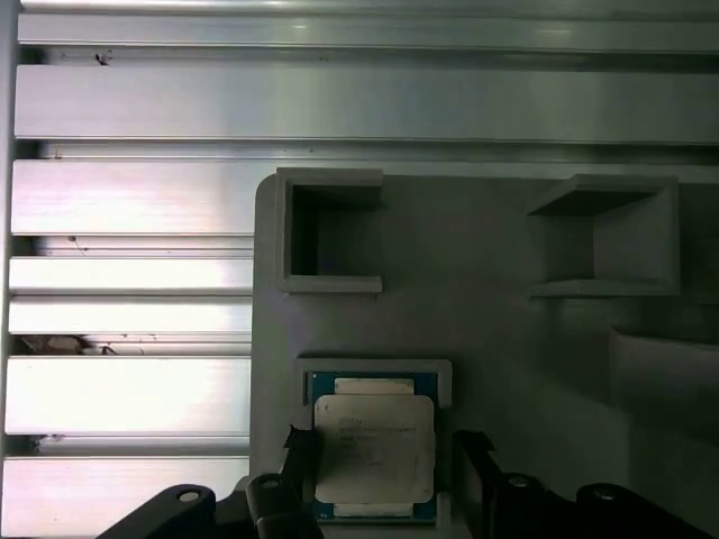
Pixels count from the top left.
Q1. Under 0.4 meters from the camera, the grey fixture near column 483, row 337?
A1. yes

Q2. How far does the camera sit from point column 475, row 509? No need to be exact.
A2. 12 centimeters

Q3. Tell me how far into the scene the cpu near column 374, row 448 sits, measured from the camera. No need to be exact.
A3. 16 centimeters

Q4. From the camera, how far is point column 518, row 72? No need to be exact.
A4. 19 centimeters

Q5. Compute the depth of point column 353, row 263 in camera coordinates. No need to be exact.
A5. 17 centimeters

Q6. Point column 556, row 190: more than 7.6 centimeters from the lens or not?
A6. yes

